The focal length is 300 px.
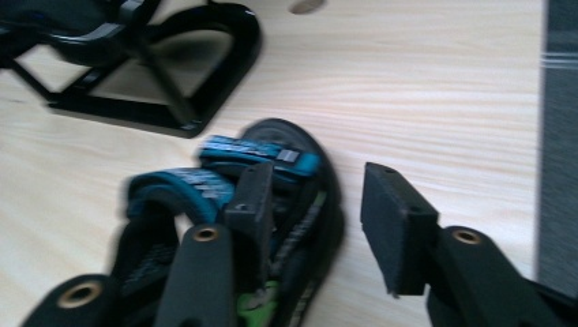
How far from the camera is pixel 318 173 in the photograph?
0.171 meters

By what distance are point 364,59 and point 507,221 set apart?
0.594 feet

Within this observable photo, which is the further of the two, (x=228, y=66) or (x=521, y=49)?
(x=228, y=66)

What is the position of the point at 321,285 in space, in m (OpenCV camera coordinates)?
(0.018, 0.067, 0.163)

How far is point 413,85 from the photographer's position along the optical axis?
0.238m

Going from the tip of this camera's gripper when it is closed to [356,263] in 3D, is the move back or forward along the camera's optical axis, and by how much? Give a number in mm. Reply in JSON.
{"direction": "forward", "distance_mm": 54}

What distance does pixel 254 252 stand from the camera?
72 millimetres

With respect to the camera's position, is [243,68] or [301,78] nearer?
[301,78]

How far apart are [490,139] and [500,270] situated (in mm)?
163

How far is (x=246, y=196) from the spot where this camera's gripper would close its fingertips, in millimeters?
39

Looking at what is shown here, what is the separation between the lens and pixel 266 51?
1.099 feet

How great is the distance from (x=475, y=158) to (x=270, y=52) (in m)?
0.234

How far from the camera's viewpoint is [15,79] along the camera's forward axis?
1.655 feet

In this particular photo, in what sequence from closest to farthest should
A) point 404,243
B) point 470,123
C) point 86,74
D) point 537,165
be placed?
point 404,243 < point 537,165 < point 470,123 < point 86,74

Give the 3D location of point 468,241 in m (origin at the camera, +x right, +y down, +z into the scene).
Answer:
(0.040, 0.018, 0.066)

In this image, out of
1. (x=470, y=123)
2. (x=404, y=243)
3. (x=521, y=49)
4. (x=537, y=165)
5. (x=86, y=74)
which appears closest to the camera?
(x=404, y=243)

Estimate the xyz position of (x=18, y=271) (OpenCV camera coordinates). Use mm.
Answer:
(-212, 85, 232)

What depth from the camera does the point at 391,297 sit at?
0.496 feet

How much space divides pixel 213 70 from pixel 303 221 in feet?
0.751

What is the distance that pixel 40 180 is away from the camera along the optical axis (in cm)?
30.1

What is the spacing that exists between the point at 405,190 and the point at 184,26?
43.1cm

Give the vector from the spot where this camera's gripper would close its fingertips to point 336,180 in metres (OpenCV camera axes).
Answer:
(0.021, 0.004, 0.073)

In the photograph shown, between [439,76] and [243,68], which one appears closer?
[439,76]

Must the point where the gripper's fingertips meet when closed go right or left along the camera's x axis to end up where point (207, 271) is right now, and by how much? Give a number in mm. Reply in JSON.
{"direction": "left", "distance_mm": 24}

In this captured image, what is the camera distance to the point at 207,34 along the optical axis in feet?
1.315

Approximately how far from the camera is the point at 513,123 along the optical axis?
7.57 inches

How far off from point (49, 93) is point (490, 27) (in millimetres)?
494
